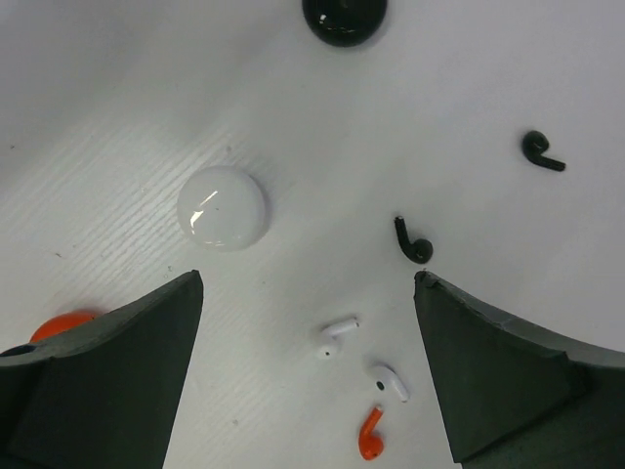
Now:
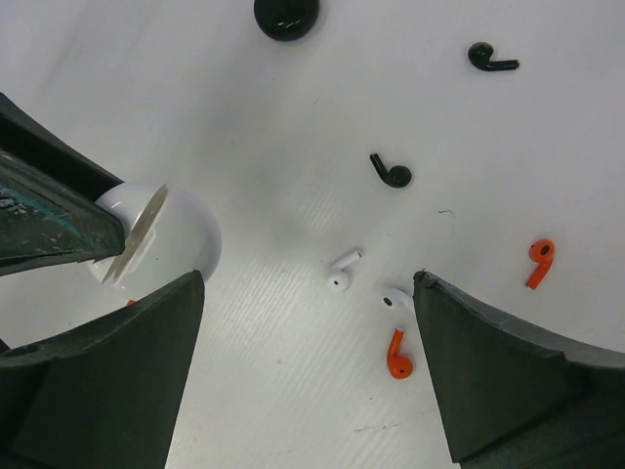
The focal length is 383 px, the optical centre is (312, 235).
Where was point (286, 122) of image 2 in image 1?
[306, 147]
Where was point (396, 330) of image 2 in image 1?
[375, 409]
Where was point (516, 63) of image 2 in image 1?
[563, 165]
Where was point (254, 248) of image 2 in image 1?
[233, 289]
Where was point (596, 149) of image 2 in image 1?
[601, 272]
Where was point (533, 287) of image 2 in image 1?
hidden
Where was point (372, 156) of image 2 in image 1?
[397, 220]
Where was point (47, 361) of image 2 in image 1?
on the gripper
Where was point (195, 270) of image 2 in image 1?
on the gripper
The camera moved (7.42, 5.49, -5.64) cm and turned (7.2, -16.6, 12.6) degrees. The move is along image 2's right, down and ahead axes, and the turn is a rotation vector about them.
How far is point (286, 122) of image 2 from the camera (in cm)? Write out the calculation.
Same point in image 1: (306, 147)
Lens distortion: small
Without the rotation = (306, 147) rotated by (-7.2, 16.6, -12.6) degrees = (403, 186)
Disparity in x = 403 - 286 = 117 px
Pixels from centre = 403 - 312 = 91 px
Depth = (focal length * move right - pixels from centre * move ahead) / disparity = (383 * 7.42 - 91 * (-5.64)) / 117 = (2841.86 - (-513.24)) / 117 = 3355.1 / 117 = 28.7 cm
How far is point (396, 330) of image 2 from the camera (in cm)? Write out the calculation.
Same point in image 1: (375, 409)
Lens distortion: small
Without the rotation = (375, 409) rotated by (-7.2, 16.6, -12.6) degrees = (559, 461)
Disparity in x = 559 - 396 = 163 px
Pixels from centre = 559 - 312 = 247 px
Depth = (focal length * move right - pixels from centre * move ahead) / disparity = (383 * 7.42 - 247 * (-5.64)) / 163 = (2841.86 - (-1393.08)) / 163 = 4234.94 / 163 = 26.0 cm
